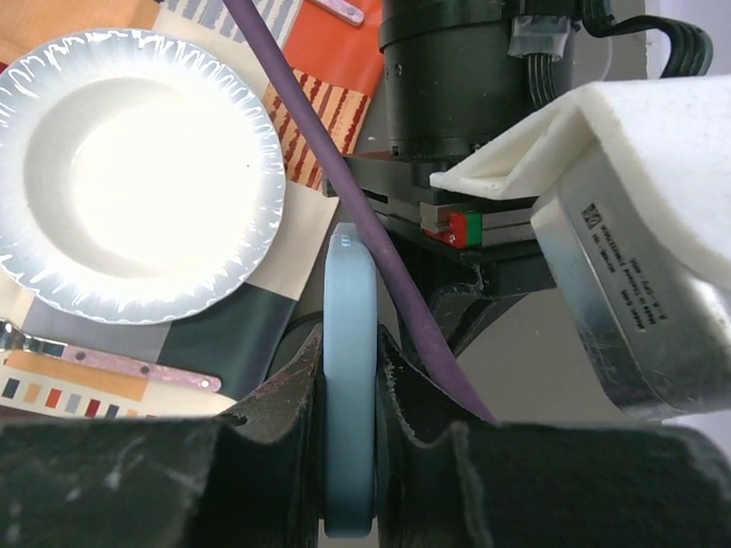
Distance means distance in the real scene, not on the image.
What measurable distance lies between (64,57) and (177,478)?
37.0cm

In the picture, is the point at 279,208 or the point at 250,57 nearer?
the point at 279,208

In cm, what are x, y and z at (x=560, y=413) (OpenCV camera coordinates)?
(19.0, 13.3, 43.4)

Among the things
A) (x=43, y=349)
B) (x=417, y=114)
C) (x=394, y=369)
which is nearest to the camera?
(x=394, y=369)

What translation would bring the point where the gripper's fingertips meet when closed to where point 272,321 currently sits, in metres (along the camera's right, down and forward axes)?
(-0.073, 0.016, 0.219)

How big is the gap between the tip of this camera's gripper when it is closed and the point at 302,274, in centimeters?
23.2

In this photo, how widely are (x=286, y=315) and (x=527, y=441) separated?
13.60 inches

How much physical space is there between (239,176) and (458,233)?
0.27 meters

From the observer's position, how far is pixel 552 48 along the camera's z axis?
117 mm

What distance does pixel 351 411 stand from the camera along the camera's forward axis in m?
0.10

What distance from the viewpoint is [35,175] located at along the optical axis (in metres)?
0.31

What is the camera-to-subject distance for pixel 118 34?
309 mm

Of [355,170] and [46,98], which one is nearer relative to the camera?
[355,170]

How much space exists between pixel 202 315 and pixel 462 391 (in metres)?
0.29

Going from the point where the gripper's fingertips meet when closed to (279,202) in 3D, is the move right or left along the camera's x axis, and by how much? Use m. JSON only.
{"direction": "left", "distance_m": 0.060}

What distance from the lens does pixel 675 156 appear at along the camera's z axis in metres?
0.06

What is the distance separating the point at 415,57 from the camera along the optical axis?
0.12m

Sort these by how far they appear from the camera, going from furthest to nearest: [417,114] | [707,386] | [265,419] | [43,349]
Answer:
[43,349] → [417,114] → [265,419] → [707,386]

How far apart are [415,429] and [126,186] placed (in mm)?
334

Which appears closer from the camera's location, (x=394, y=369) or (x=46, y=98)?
(x=394, y=369)

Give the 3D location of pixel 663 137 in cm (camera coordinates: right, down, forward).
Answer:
(3.9, -1.8, 5.8)

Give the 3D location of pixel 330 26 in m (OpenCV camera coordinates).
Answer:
(-0.030, -0.216, 0.382)

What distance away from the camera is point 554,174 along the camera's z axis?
7.6 cm

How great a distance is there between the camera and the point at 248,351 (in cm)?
36.4

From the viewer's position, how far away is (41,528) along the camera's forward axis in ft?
0.10

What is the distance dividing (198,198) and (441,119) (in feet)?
0.87

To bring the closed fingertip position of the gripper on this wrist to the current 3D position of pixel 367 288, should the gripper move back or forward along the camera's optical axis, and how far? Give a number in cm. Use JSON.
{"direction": "back", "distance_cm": 4.7}
